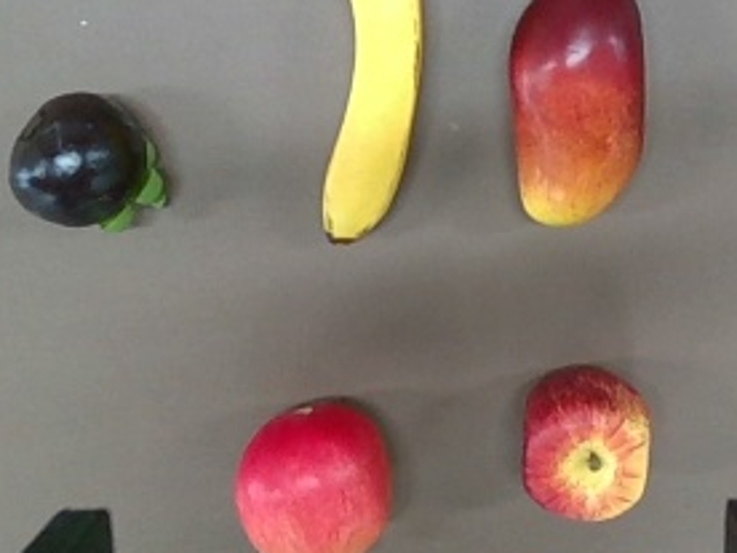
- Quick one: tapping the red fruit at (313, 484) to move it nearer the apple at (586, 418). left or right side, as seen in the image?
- left
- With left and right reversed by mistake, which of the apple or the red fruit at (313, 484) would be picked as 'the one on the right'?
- the red fruit
